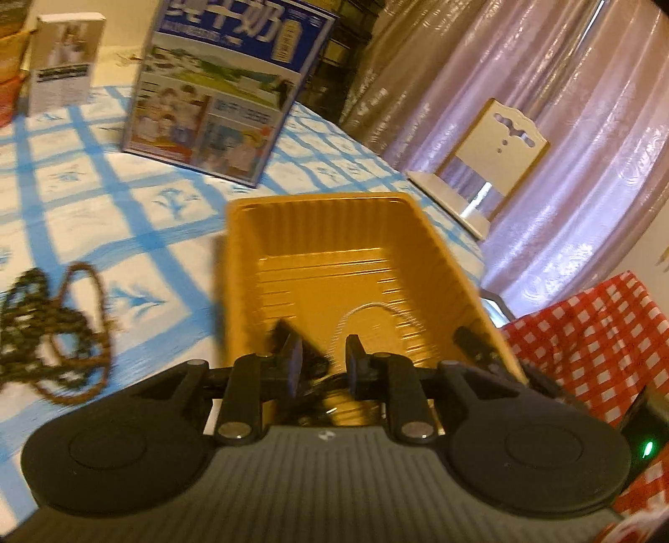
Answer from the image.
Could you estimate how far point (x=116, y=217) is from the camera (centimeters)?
28.7

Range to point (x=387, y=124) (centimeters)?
164.5

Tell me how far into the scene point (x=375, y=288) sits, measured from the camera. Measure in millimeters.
348

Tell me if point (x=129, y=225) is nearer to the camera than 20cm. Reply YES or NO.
NO

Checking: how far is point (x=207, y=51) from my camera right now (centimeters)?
30.5

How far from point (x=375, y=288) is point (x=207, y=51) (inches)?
14.3

